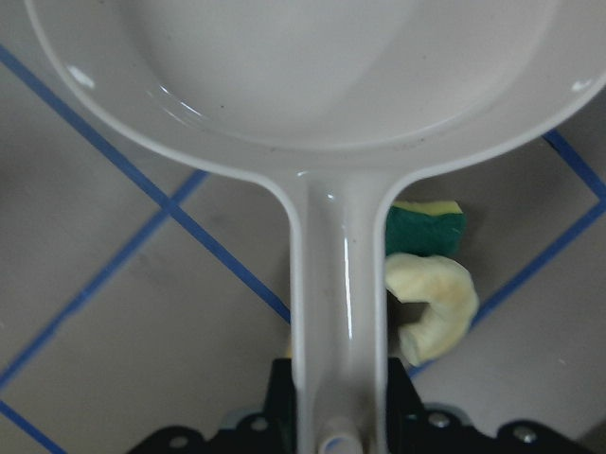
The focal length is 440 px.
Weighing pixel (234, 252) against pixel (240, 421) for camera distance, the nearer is pixel (240, 421).
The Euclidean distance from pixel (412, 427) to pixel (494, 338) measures 28.1cm.
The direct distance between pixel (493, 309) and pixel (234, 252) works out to 20.9cm.
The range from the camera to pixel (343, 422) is 13.3cm.
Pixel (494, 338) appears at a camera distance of 35.1cm.
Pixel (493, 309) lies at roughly 34.7cm from the camera.
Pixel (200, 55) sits 19.6cm from the camera.
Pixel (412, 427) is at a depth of 10.3cm.
